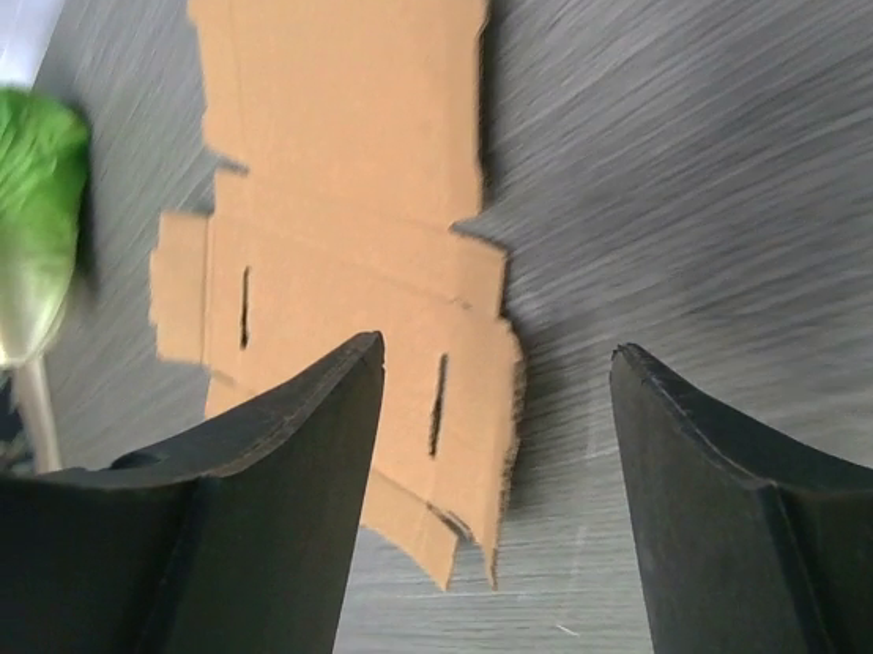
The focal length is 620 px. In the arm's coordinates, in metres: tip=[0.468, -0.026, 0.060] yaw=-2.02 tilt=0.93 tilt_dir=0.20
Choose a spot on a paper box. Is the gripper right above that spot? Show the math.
Paper box: pixel (344, 14)
Where the gripper would land: (583, 317)
Gap right in the image ≈ -0.086 m
Gap up in the image ≈ 0.093 m
Image right, in the arm's axes = (cos(yaw), sin(yaw)) = (cos(-2.02), sin(-2.02)) = (-0.434, -0.901)
Image up, in the arm's axes = (-sin(yaw), cos(yaw)) = (0.901, -0.434)
Move = gap right · image right + gap up · image up = -0.086 · (-0.434, -0.901) + 0.093 · (0.901, -0.434) = (0.121, 0.037) m
Target = tip + move = (0.468, -0.026) + (0.121, 0.037) = (0.589, 0.011) m
Length of the move = √(0.121² + 0.037²) = 0.127 m
Lined up (within 0.02 m)? 0.127 ≥ 0.02, so no
